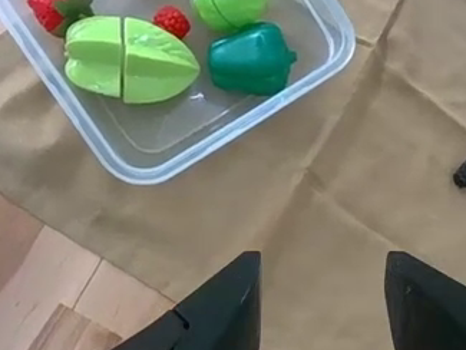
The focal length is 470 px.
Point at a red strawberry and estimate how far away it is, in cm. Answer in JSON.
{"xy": [169, 19], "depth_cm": 30.4}
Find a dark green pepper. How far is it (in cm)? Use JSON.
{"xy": [250, 59], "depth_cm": 29.7}
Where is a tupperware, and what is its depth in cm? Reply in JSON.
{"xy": [148, 139], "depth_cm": 30.7}
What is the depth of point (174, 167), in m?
0.248
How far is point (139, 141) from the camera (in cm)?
30.5
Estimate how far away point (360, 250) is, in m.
0.337
